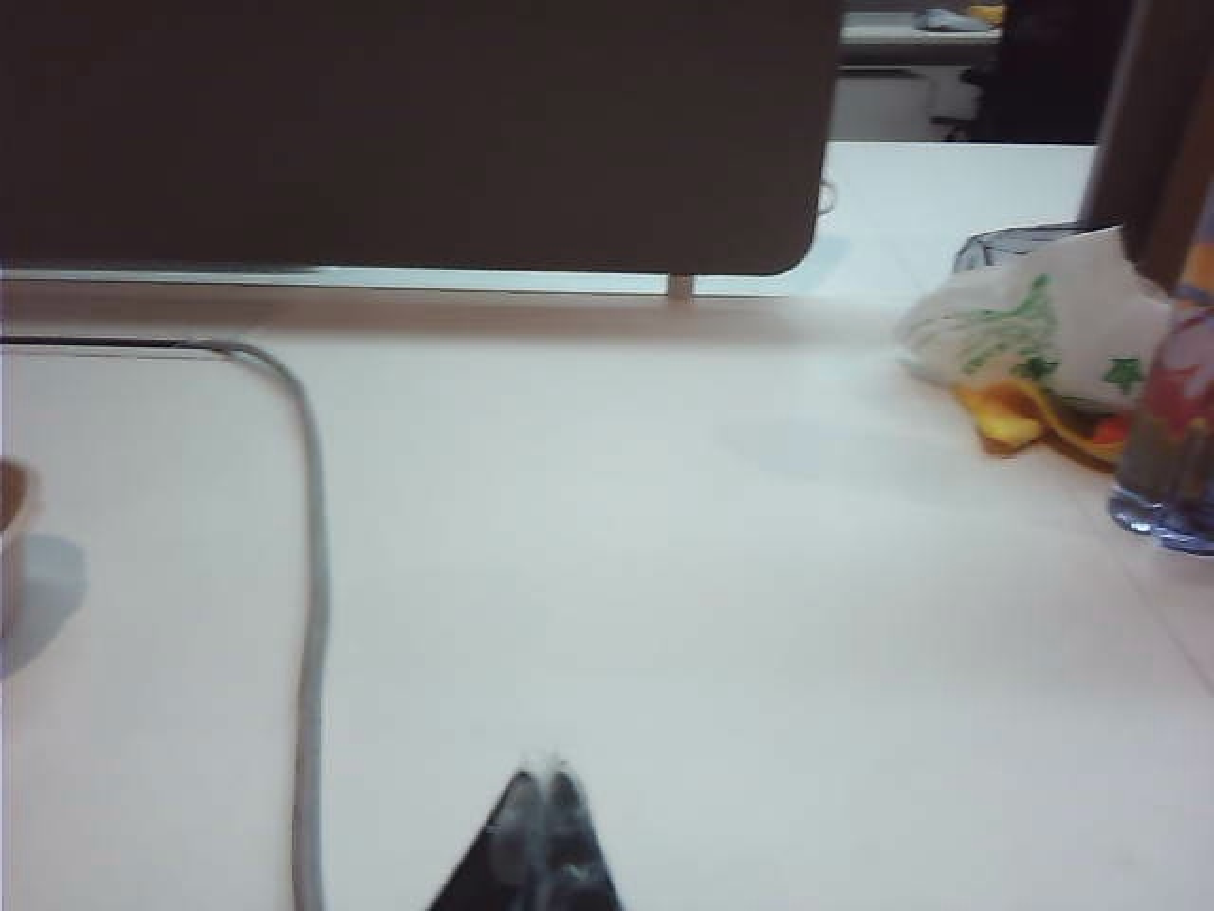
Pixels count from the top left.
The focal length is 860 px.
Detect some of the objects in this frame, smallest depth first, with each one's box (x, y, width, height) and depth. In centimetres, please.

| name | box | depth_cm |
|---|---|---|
| grey cable | [0, 334, 330, 577] | 25.5 |
| white plastic bag | [895, 228, 275, 184] | 45.8 |
| dark desk divider panel | [0, 0, 840, 273] | 62.2 |

